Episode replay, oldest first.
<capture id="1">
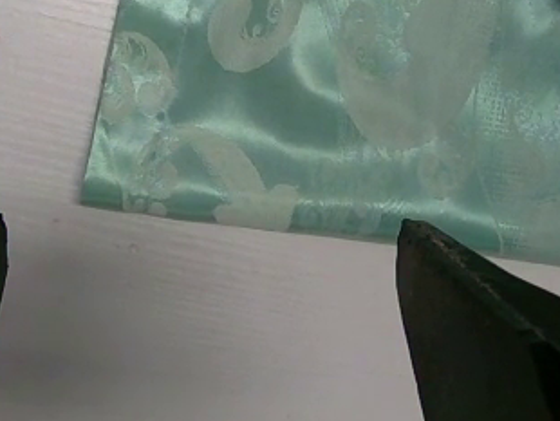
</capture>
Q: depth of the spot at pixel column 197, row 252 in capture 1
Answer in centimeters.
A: Close to 31.0cm.
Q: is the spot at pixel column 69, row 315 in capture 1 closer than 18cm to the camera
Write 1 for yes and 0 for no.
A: 0
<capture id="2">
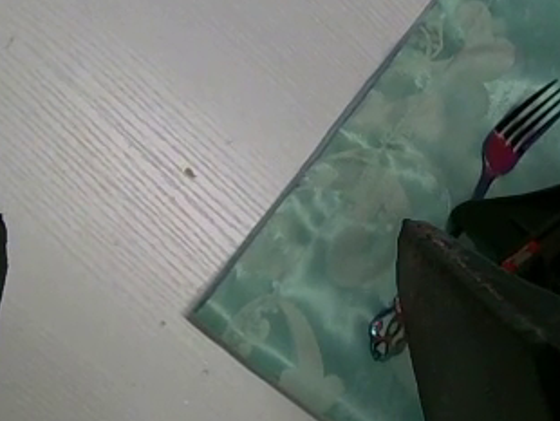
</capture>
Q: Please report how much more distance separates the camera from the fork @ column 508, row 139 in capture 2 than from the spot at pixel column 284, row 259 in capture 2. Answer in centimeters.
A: Looks like 6.5cm.
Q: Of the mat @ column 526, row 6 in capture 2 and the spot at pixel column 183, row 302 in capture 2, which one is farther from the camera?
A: The mat @ column 526, row 6 in capture 2 is deeper.
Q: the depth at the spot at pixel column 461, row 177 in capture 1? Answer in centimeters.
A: 33.1cm, roughly.
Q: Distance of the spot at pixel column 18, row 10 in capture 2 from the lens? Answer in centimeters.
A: The spot at pixel column 18, row 10 in capture 2 sits about 35.0cm away.
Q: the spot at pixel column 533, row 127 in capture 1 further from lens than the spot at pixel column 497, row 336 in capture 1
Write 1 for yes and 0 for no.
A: 1
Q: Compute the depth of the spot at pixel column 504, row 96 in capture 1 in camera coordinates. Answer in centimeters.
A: 33.0cm or so.
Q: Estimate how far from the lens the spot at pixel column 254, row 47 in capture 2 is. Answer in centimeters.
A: Close to 39.7cm.
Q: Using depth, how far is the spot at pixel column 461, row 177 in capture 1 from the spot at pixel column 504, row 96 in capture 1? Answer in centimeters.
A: roughly 4.2cm
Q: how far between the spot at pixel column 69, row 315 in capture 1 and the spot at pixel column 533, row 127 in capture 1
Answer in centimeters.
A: The distance is about 22.6cm.
